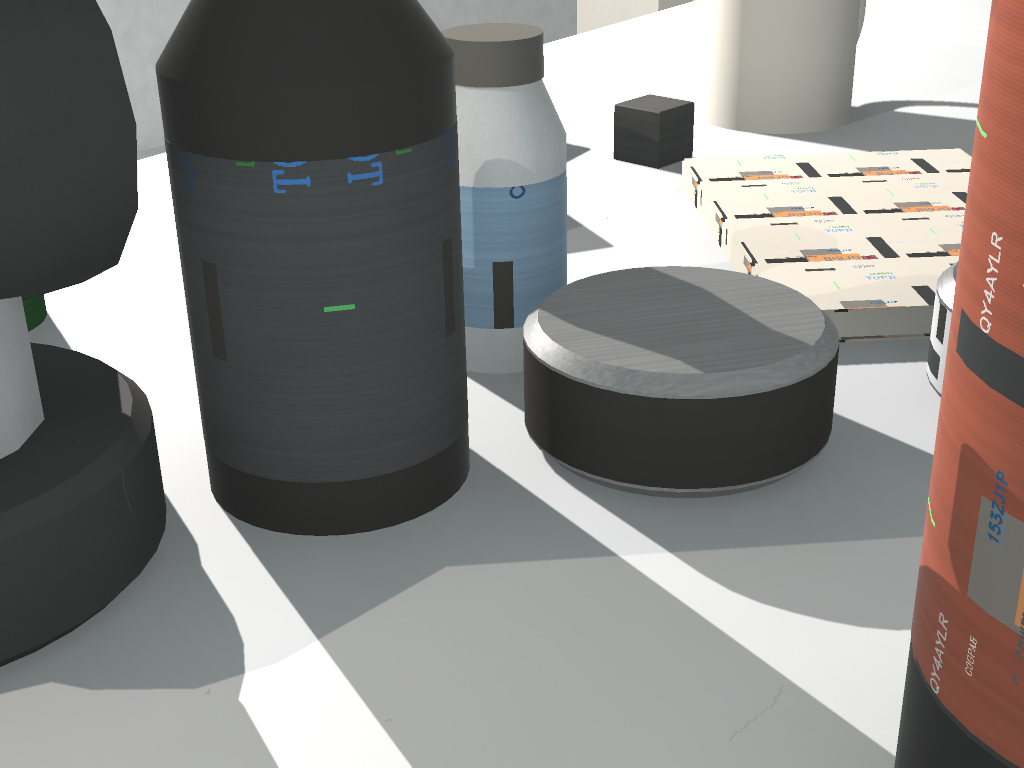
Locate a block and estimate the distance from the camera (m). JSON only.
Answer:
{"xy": [653, 131], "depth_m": 0.610}

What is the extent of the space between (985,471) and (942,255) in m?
0.304

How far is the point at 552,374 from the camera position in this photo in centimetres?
34.2

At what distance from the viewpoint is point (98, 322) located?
0.458m

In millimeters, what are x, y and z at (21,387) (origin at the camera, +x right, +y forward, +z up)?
(-110, 298, -1)

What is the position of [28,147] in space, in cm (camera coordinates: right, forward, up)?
(-9.6, 26.4, 4.7)

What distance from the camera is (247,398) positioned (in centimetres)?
31.7

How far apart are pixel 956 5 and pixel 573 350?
30.77 inches

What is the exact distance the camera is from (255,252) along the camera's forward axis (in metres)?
0.299

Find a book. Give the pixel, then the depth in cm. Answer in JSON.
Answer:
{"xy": [841, 229], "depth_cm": 49.6}

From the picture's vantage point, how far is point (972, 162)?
0.607ft

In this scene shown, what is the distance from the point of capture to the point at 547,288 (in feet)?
1.338

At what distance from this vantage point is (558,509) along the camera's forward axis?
33.7cm

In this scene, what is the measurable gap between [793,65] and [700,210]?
5.73 inches

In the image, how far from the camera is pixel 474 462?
0.361m

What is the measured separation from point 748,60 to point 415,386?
40.0cm

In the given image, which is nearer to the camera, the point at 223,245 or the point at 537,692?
the point at 537,692

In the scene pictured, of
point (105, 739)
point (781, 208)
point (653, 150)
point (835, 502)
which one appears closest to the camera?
point (105, 739)

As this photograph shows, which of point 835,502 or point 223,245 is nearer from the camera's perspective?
point 223,245
